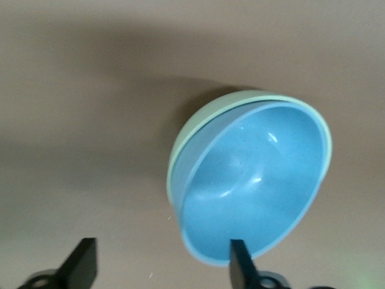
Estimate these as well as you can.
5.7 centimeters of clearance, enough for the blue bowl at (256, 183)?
nope
